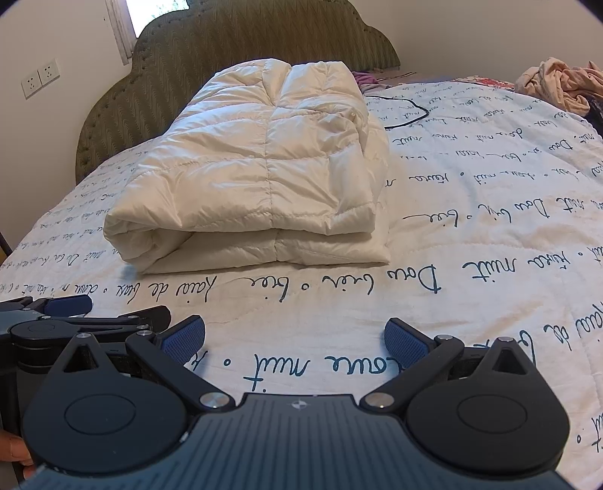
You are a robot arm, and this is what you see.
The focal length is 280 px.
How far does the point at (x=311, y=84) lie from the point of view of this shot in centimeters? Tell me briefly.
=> Approximately 27.6 centimetres.
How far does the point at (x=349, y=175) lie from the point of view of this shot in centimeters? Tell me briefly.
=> Approximately 19.5 centimetres.
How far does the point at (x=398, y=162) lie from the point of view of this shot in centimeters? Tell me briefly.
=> Approximately 31.0 centimetres.
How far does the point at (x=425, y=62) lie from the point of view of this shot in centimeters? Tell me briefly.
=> Approximately 154.4 centimetres.
